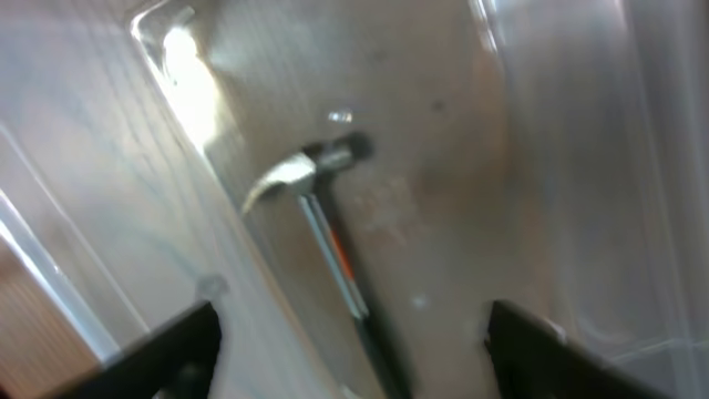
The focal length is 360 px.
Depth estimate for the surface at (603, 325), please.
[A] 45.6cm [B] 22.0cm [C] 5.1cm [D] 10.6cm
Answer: [B]
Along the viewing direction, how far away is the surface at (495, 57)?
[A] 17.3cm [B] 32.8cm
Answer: [A]
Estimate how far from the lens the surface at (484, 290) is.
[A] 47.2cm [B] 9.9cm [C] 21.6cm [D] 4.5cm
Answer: [C]
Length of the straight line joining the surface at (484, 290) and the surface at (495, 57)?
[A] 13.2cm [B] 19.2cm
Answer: [A]
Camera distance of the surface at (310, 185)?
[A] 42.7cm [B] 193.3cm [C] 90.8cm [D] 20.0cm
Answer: [D]
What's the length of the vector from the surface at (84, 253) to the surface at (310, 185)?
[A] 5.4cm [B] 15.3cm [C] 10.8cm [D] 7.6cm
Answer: [B]
